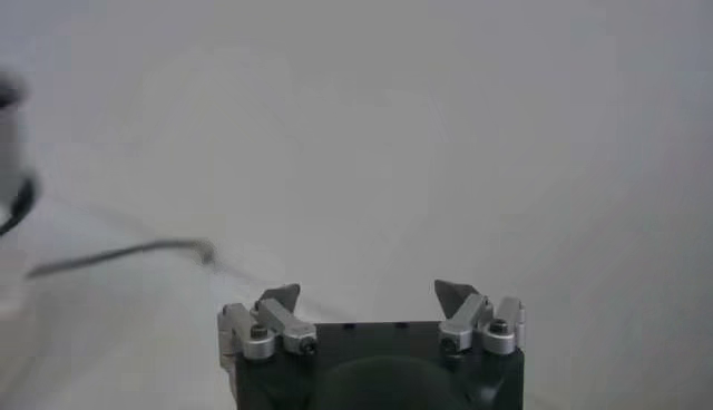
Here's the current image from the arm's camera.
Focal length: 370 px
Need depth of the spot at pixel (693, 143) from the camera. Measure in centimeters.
It's 30.1cm away.
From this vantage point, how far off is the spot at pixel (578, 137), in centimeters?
Approximately 32.5cm.
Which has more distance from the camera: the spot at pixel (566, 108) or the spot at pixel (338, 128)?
My answer is the spot at pixel (338, 128).
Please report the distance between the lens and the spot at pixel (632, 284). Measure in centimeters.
Estimated at 34.9cm.
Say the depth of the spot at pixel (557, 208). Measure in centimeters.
Maybe 34.9cm.
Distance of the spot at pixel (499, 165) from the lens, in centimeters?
It's 35.4cm away.
